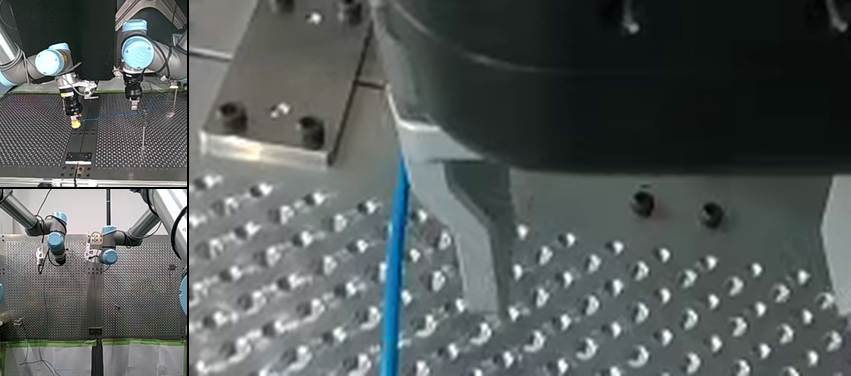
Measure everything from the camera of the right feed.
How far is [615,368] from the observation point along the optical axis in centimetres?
34.1

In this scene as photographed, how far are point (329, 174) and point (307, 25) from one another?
0.280ft

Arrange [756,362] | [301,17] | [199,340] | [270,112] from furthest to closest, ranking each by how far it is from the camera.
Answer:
1. [301,17]
2. [270,112]
3. [756,362]
4. [199,340]

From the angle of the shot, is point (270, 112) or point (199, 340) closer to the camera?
point (199, 340)

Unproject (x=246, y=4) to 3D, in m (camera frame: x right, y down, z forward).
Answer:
(-0.123, -0.082, 0.444)

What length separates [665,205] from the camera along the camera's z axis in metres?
0.40

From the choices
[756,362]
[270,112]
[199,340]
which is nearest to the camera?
[199,340]

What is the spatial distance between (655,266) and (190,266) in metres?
0.17

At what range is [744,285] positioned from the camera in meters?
0.38

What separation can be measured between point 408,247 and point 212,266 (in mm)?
70

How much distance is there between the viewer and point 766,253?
388 mm

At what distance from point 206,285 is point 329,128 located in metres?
0.09

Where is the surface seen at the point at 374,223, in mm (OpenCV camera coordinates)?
(-56, 14, 370)

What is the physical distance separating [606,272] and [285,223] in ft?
0.41

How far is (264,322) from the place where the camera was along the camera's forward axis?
335 mm

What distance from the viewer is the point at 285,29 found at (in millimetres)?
430

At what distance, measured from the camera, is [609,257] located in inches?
14.79

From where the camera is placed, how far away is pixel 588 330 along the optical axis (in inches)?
13.77

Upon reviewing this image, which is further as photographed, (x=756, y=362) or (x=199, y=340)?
(x=756, y=362)

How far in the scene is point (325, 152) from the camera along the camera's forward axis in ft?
1.27

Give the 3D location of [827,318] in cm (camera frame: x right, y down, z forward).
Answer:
(12.5, 5.3, 37.0)
